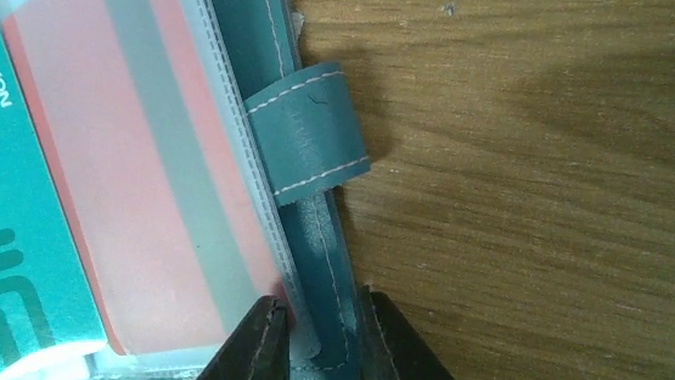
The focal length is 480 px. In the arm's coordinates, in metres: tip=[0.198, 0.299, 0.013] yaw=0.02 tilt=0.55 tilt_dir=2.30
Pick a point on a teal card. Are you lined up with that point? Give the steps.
Teal card: pixel (12, 308)
Where the gripper would land: (324, 322)
Error right in the picture ~ -0.073 m
Error up in the picture ~ -0.002 m
Picture right, in the arm's axes = (cos(yaw), sin(yaw)) = (cos(0.02), sin(0.02)) = (1.000, 0.020)
Picture up, in the arm's axes = (-sin(yaw), cos(yaw)) = (-0.020, 1.000)
Move = error right * picture right + error up * picture up = -0.073 * (1.000, 0.020) + (-0.002) * (-0.020, 1.000) = (-0.073, -0.003) m
Target = tip + move = (0.198, 0.299) + (-0.073, -0.003) = (0.125, 0.296) m
Distance to move = sqrt((-0.073)**2 + (-0.003)**2) = 0.073 m
Lined up (within 0.02 m)? 0.073 >= 0.02, so no
